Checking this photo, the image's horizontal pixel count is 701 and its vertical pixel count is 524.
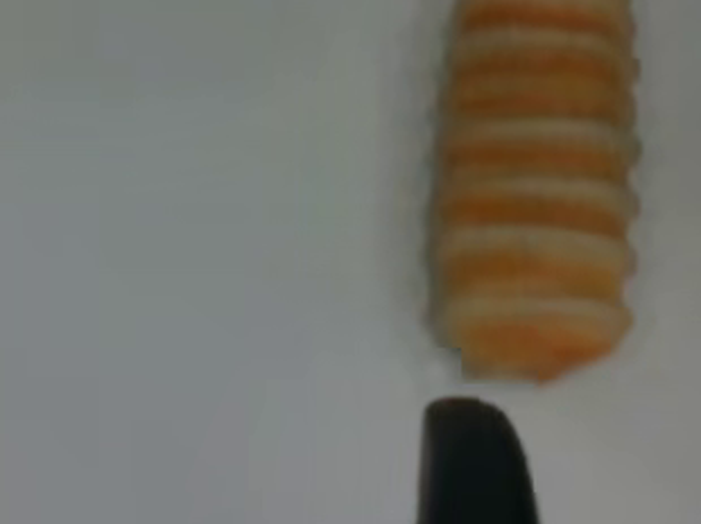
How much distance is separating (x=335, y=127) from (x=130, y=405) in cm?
11.9

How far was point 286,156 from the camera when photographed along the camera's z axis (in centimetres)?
48.0

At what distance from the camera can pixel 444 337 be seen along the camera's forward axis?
446 millimetres

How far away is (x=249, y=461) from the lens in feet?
1.487

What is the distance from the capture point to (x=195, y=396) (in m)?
0.458

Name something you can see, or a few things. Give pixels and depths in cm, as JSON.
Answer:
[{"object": "bread", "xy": [534, 156], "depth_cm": 44.0}]

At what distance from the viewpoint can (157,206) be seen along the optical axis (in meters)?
0.474

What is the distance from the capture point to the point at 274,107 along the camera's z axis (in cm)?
48.4

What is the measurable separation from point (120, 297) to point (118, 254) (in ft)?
0.050

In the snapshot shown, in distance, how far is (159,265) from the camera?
46.9 cm

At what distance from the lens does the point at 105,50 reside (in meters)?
0.488

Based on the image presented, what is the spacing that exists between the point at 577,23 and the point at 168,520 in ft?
0.684

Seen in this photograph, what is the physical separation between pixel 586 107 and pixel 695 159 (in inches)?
2.26

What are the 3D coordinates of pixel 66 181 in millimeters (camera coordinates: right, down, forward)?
(-99, -28, 476)

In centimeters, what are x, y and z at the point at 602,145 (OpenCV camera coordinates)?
(7.9, -3.7, 44.3)
